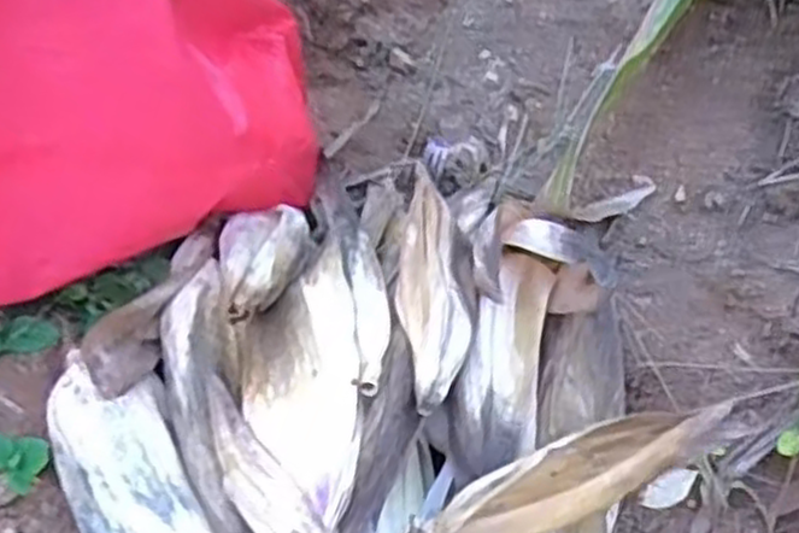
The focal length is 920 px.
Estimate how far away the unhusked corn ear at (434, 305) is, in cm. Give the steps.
Edges: (424, 166), (424, 416)
True size ≈ 16.3 cm
Size in the image = 416 - 166 = 250 px
Depth = focal length · true size / size in the image = 920 · 16.3 / 250 = 60.0 cm
